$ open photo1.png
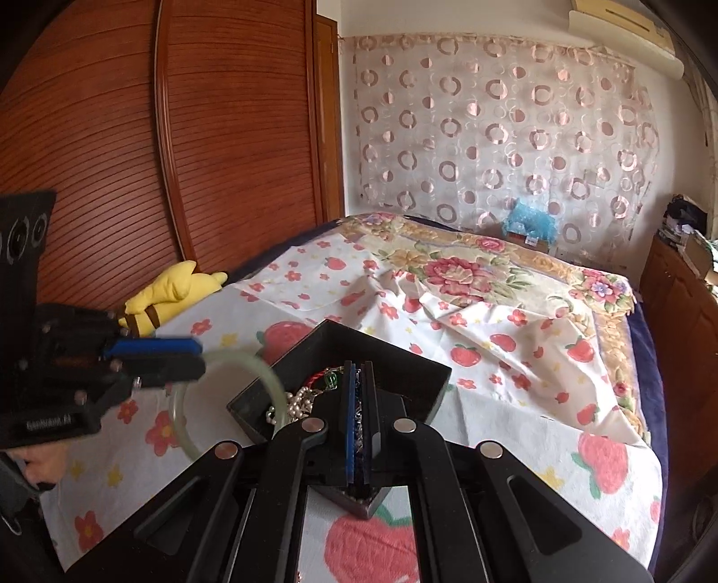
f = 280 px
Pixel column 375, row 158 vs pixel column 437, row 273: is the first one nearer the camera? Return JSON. {"answer": false}
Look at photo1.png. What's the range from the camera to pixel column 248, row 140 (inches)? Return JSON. {"answer_in": 33.0}
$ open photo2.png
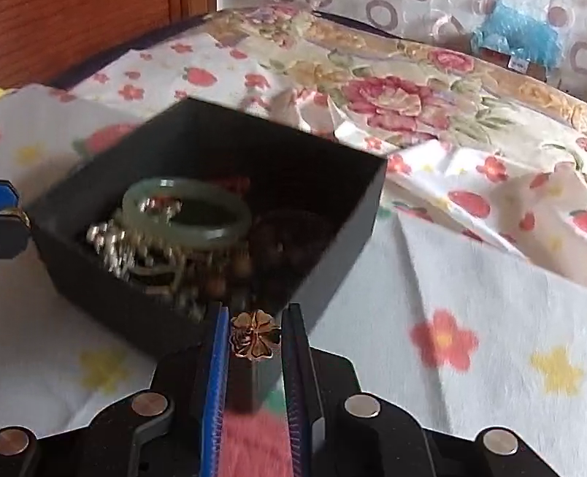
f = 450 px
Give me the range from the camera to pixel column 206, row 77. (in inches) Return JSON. {"answer_in": 36.7}
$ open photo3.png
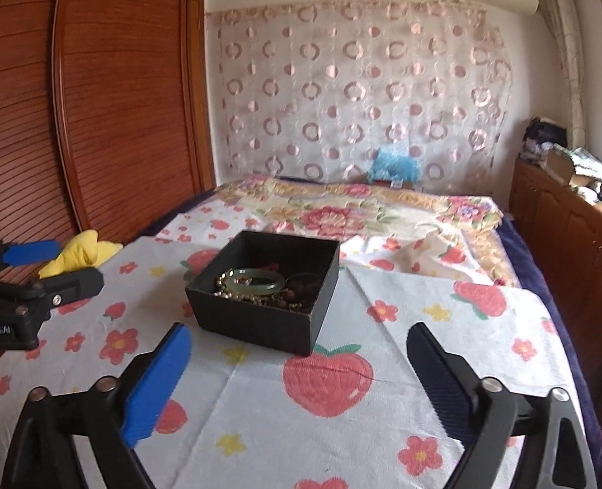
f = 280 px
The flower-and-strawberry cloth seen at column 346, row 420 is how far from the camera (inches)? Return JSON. {"answer_in": 7.3}
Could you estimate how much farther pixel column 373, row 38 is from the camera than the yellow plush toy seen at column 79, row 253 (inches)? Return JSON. {"answer_in": 39.2}
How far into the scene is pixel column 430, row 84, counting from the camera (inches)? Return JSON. {"answer_in": 61.5}
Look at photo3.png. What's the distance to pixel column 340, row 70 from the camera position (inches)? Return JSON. {"answer_in": 67.0}
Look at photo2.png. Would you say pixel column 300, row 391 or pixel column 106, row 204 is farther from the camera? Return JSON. {"answer": "pixel column 106, row 204"}
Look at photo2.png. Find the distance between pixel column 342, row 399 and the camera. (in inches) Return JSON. {"answer_in": 3.3}
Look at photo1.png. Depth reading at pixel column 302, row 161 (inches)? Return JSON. {"answer_in": 43.5}
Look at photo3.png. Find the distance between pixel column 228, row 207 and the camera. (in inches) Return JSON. {"answer_in": 46.5}
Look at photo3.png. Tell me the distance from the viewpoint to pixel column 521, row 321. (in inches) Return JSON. {"answer_in": 9.7}
